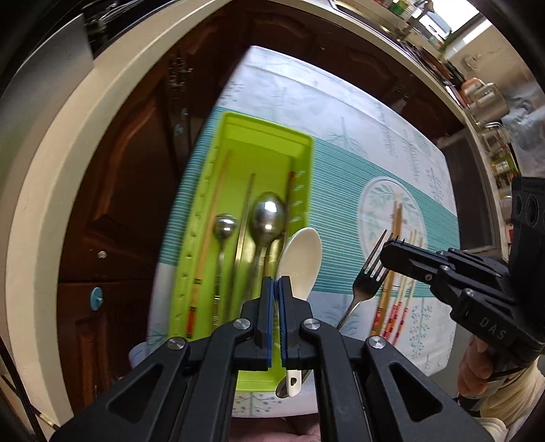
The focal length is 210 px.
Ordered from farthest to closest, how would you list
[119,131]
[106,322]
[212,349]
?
[106,322], [119,131], [212,349]

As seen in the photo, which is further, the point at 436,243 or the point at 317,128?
the point at 436,243

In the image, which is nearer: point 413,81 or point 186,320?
point 186,320

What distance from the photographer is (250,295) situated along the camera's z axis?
0.734 ft

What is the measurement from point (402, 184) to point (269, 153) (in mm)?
283

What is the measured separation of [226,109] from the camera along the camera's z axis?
26.6cm

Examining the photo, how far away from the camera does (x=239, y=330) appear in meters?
0.078

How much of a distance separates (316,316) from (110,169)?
1.052 feet

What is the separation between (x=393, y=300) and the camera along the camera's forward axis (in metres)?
0.291

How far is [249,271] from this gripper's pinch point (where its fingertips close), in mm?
102

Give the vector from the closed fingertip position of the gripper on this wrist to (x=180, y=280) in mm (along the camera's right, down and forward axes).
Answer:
(-82, 12, 42)

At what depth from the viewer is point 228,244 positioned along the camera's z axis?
0.228 m

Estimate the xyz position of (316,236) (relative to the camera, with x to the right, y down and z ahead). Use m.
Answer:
(0.034, 0.006, 0.151)

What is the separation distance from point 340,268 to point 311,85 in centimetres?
34.3

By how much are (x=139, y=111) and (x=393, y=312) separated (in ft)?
1.640

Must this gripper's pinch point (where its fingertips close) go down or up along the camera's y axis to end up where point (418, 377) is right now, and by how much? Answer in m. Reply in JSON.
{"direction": "down", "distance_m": 0.017}

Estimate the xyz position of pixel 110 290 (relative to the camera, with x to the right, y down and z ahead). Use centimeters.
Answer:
(-24.2, 9.4, 23.8)

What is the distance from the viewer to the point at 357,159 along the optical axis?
325 millimetres

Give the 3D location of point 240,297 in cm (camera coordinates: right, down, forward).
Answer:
(-3.3, 7.6, 22.0)

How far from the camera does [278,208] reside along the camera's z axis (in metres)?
0.240

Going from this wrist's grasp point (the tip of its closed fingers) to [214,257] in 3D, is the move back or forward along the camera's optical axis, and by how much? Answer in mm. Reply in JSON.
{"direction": "forward", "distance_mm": 88}

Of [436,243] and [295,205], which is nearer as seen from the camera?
[295,205]

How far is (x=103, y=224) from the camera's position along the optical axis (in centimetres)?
20.5

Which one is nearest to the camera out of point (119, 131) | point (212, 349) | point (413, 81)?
point (212, 349)

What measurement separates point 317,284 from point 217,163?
196 millimetres

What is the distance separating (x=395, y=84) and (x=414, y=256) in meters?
0.823

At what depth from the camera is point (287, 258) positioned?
5.56 inches
